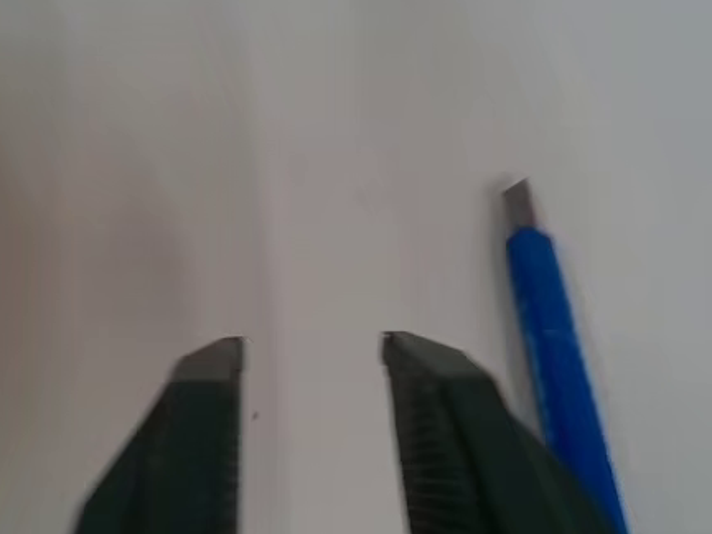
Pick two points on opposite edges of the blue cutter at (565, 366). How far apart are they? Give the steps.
Actual span ≈ 1.5 cm
Edge pixels: (529, 376), (586, 361)
Span in the image = sqrt((586 - 529)^2 + (376 - 361)^2) = 59 px
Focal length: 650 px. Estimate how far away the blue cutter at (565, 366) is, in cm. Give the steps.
Distance from the camera = focal length * actual span / span in the image = 650 * 1.5 / 59 = 16.5 cm
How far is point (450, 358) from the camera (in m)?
0.084
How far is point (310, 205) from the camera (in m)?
0.179
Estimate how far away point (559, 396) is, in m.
0.162
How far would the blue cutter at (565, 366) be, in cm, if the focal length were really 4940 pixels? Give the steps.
Distance from the camera = focal length * actual span / span in the image = 4940 * 1.5 / 59 = 125.6 cm
